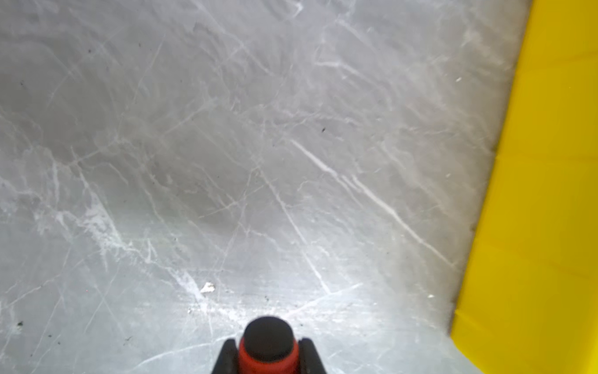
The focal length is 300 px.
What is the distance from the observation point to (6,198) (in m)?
0.139

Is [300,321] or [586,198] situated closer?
[586,198]

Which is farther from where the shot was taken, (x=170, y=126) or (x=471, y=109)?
(x=471, y=109)

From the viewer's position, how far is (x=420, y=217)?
18.5 cm

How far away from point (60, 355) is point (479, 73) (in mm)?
281

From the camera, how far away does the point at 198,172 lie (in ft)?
0.516

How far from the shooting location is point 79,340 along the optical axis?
0.501ft

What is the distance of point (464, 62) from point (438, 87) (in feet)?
0.064

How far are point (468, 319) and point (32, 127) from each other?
259mm

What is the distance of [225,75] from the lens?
156mm

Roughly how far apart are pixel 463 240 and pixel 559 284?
0.057 m

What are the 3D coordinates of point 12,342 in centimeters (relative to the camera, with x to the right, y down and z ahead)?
(-15.6, 7.9, 14.6)

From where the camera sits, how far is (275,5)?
157 millimetres

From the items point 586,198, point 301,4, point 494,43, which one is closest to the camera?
point 586,198

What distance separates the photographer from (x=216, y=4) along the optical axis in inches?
5.96

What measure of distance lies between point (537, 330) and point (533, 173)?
6.9 centimetres

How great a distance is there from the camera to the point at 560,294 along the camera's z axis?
0.134m

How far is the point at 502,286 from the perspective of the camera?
0.165 m

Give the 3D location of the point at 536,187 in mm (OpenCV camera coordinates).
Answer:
(115, 0, 157)

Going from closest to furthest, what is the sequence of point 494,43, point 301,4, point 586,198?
point 586,198 < point 301,4 < point 494,43

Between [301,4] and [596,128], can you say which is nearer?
[596,128]

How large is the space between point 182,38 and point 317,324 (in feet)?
0.553

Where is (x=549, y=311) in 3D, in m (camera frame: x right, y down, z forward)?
(0.107, 0.050, 0.138)
